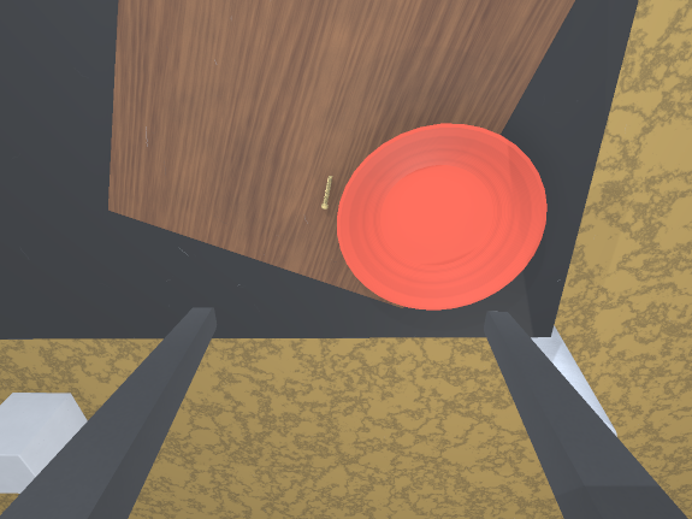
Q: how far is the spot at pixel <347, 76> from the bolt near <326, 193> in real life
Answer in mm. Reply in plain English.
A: ~98 mm
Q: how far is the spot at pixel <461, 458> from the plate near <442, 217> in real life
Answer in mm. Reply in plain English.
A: ~1947 mm
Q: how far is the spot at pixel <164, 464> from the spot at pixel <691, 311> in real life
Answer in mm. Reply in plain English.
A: ~2518 mm
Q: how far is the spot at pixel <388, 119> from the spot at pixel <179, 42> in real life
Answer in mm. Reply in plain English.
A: ~172 mm
